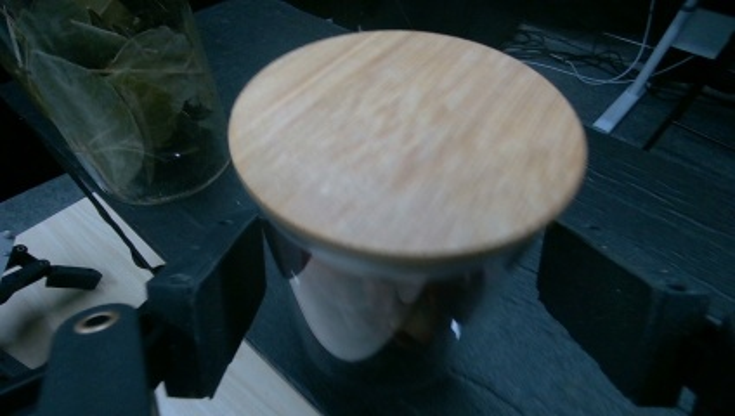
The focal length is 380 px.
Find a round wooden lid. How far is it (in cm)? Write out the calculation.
Position in the image: (409, 146)
Endpoints: (231, 147), (585, 147)
Apparent size = 585 - 231 = 354 px
Actual size ≈ 6.3 cm
Distance = focal length · actual size / apparent size = 380 · 6.3 / 354 = 6.8 cm
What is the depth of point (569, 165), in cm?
6.5
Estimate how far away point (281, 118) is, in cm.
7.2
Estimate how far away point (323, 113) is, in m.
0.073
